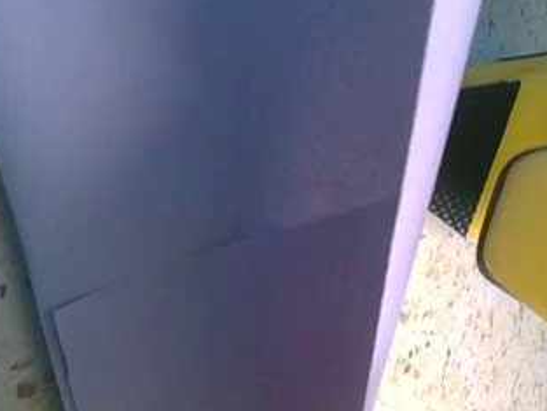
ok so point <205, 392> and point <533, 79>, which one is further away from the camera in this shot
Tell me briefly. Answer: As for point <205, 392> and point <533, 79>, the farther away is point <533, 79>.
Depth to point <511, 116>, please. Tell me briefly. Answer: Point <511, 116> sits 11.9 cm from the camera.
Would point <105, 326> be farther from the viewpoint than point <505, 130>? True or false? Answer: False.
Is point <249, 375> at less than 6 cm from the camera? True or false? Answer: False.
